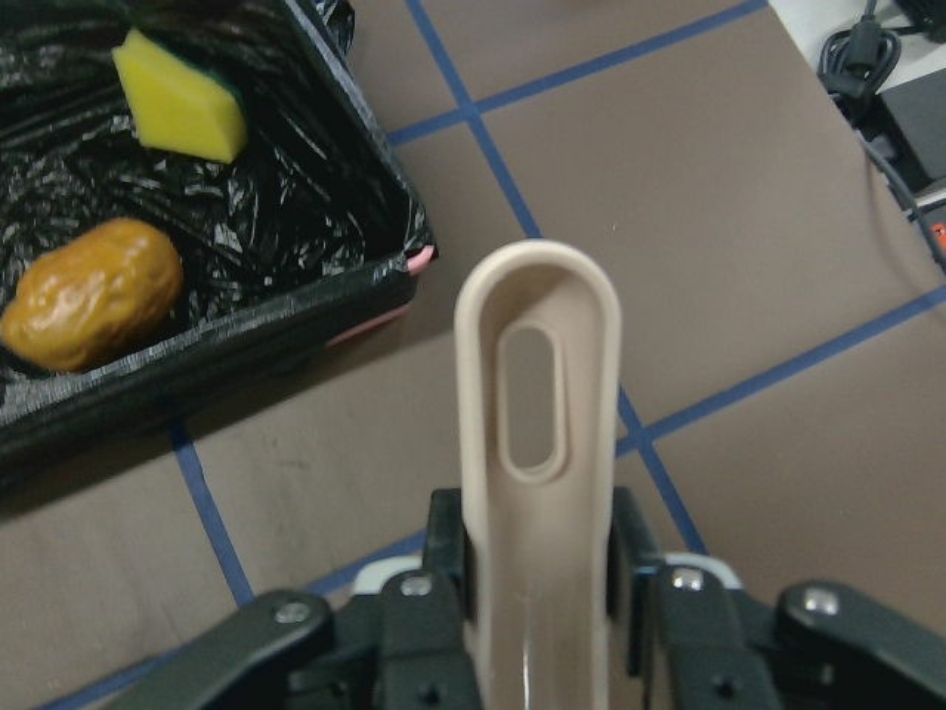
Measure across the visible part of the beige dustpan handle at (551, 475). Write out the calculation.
True size ≈ 3.1 cm
Endpoints: (463, 475), (612, 475)
Size in the image = 612 − 463 = 149 px
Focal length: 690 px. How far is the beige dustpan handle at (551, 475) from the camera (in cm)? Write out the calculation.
Depth = focal length × true size / size in the image = 690 × 3.1 / 149 = 14.4 cm
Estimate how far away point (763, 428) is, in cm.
41.7
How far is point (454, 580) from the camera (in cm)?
11.9
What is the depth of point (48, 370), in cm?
37.9
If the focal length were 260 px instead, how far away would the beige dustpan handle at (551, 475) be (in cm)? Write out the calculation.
Depth = focal length × true size / size in the image = 260 × 3.1 / 149 = 5.4 cm
